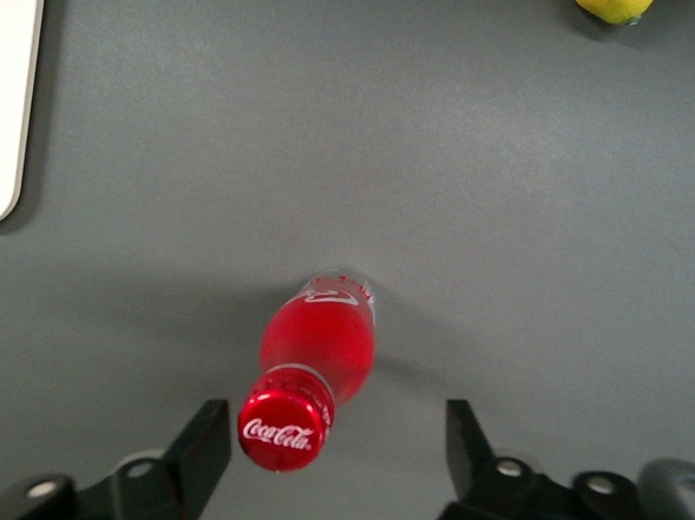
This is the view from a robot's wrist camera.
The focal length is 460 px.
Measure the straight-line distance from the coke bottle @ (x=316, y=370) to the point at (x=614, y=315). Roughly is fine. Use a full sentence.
The estimated distance from the point at (x=614, y=315) to the coke bottle @ (x=316, y=370) is 0.25 m.
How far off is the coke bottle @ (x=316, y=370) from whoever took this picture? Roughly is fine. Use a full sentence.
From where the picture was taken, the coke bottle @ (x=316, y=370) is about 0.14 m away.
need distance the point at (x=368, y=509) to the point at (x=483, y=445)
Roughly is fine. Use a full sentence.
The distance separating the point at (x=368, y=509) and the point at (x=483, y=445) is roughly 0.25 m.
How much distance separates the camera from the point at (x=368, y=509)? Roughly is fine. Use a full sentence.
In camera coordinates, the point at (x=368, y=509) has a depth of 0.33 m.
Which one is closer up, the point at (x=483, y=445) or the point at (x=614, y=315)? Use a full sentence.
When the point at (x=483, y=445) and the point at (x=614, y=315) are compared by distance to the camera, the closer is the point at (x=483, y=445).
